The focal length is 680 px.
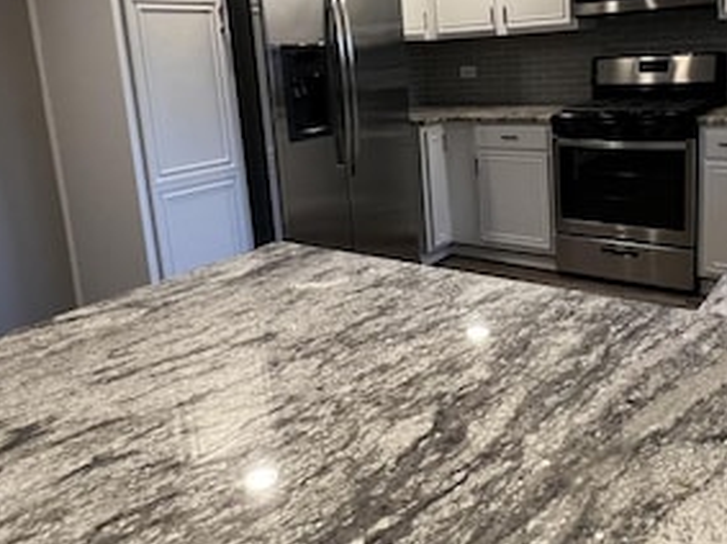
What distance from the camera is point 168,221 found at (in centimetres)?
279

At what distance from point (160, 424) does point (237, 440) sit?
4.4 inches

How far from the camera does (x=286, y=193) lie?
10.1 feet

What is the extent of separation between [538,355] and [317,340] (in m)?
0.32

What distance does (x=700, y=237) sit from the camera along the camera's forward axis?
121 inches

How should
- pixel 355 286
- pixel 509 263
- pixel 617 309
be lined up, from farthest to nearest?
1. pixel 509 263
2. pixel 355 286
3. pixel 617 309

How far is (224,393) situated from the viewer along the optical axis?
2.89 feet

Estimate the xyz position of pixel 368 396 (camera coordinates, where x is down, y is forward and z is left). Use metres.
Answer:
(0.14, 0.82, -0.01)

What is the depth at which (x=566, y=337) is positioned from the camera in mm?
889

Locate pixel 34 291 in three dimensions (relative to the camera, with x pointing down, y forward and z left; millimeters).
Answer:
(49, 3140, 1356)

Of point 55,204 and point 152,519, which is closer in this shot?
point 152,519

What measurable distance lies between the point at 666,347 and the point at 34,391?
2.62 feet

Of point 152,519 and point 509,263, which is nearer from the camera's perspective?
point 152,519

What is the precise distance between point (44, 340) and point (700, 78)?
11.0 feet

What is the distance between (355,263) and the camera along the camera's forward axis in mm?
1325

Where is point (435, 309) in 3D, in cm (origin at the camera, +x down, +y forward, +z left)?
(5, 105, -12)

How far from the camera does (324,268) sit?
132 cm

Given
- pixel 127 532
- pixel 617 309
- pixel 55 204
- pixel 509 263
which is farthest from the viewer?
pixel 509 263

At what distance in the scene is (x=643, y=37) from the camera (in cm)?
350

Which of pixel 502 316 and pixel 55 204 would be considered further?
pixel 55 204

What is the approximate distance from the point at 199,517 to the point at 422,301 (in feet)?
1.73

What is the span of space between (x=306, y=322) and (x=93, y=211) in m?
2.18

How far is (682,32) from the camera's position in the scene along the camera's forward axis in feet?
11.0
